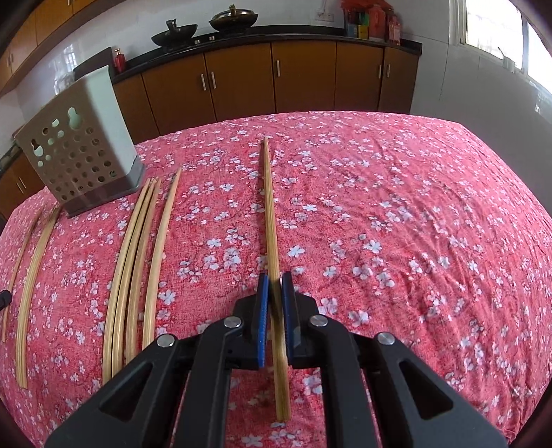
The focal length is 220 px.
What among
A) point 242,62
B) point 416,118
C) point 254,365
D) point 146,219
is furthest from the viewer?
point 242,62

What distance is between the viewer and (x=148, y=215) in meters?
0.169

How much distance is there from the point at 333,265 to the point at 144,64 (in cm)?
139.6

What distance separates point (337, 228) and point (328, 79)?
1395mm

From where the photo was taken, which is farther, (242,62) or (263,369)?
(242,62)

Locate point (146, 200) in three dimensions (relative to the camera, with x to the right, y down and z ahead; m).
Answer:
(-0.127, -0.024, 0.185)

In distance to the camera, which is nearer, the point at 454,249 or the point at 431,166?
the point at 454,249

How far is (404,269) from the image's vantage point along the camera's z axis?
0.130 m

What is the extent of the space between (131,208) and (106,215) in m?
0.037

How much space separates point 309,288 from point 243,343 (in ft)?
0.220

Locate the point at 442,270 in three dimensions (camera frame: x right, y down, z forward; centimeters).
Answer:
(12.6, 3.5, 12.6)

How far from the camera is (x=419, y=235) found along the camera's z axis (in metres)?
0.146

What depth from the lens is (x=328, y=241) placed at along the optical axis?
5.88 inches

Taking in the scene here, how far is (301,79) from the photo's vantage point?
112.7cm

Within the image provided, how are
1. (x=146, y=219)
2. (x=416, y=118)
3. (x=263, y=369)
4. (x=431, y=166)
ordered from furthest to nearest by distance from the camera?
(x=416, y=118) > (x=431, y=166) > (x=146, y=219) > (x=263, y=369)

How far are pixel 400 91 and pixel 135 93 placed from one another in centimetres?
184.8

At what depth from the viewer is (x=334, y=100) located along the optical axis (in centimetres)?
127.2

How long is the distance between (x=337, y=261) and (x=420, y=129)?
324 millimetres

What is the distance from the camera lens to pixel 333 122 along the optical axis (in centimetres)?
28.7

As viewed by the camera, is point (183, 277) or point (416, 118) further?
point (416, 118)

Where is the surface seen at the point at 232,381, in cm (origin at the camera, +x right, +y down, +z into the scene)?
(-2.3, 8.5, 9.3)

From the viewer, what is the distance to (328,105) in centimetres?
129.5

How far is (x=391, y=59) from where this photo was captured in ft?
3.424
